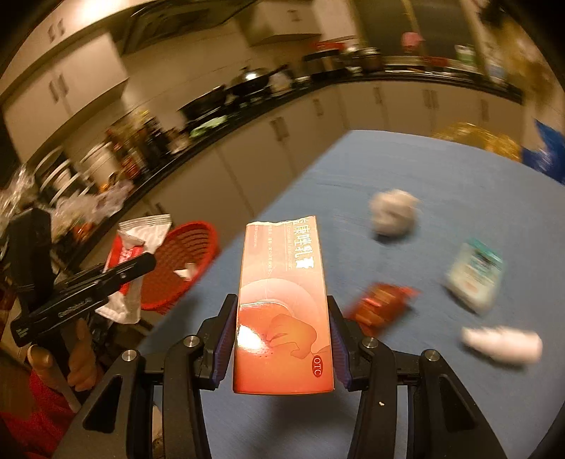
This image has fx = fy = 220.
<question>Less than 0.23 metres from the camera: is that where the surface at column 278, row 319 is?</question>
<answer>yep</answer>
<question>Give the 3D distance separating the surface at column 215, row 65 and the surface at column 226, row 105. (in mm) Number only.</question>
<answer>522</answer>
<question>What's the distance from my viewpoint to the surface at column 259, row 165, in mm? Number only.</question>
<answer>1065</answer>
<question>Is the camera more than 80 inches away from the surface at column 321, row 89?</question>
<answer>nope</answer>
